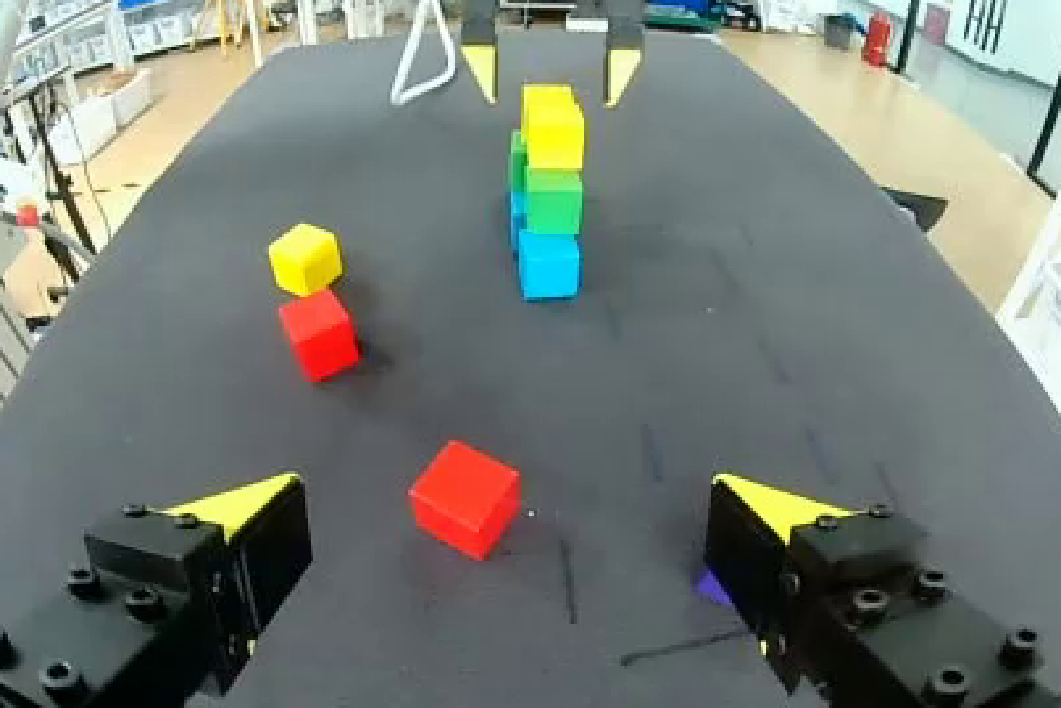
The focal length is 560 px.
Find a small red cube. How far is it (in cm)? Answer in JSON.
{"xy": [314, 322], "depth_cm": 25.4}
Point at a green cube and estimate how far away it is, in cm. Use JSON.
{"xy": [554, 190], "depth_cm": 29.4}
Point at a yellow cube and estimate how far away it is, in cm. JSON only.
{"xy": [309, 253], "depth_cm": 29.8}
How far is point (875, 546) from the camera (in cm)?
6.2
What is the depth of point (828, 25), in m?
3.825
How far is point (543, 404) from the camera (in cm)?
25.9
